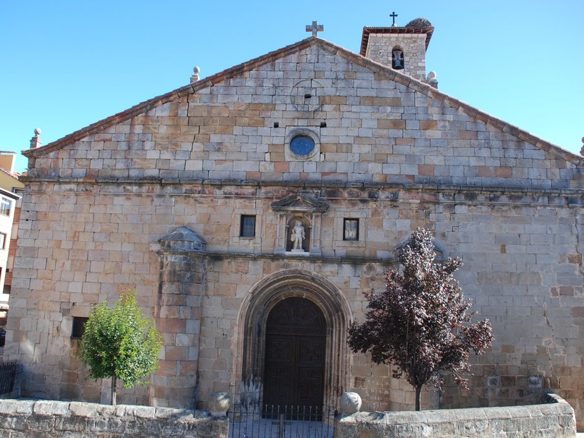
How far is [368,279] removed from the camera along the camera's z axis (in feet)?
40.5

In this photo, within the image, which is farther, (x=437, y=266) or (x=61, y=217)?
(x=61, y=217)

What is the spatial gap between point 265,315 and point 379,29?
646 inches

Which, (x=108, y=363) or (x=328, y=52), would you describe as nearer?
(x=108, y=363)

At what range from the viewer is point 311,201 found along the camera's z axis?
1265 centimetres

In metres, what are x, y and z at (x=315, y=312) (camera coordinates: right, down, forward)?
(0.62, 2.42, 12.79)

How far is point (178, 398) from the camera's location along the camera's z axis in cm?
1159

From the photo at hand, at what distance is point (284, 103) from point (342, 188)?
2894 millimetres

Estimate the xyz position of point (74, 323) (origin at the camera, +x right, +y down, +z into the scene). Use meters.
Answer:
(-5.61, 2.70, 12.70)

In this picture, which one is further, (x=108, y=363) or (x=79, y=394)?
(x=79, y=394)

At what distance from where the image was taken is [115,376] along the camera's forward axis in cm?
1020

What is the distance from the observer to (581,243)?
12.5m

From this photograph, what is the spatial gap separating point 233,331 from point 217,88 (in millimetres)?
6587

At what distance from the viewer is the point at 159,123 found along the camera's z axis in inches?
531

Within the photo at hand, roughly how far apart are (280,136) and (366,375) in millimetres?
6469

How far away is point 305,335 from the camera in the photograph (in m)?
12.7

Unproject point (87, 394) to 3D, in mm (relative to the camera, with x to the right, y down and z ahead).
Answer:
(-5116, 4391, 12267)

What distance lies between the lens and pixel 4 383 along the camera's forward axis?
38.5ft

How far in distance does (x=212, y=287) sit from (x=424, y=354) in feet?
18.1

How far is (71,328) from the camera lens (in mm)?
12610

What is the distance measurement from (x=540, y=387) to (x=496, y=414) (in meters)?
3.64
